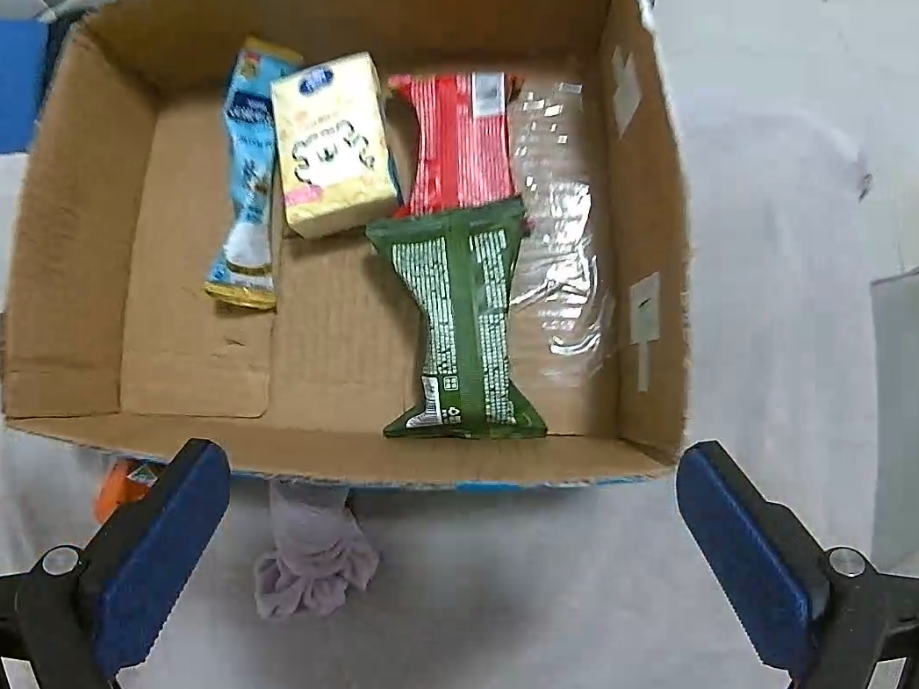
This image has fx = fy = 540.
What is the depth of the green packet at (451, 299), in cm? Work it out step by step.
Actual span ≈ 11.7 cm
Opposite edges: (443, 212), (465, 436)
Span in pixels = √((465 - 443)² + (436 - 212)²) = 225 px
Distance = focal length × actual span / span in pixels = 540 × 11.7 / 225 = 28.1 cm
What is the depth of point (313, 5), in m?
0.286
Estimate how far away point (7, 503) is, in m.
0.308
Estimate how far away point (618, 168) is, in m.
0.296
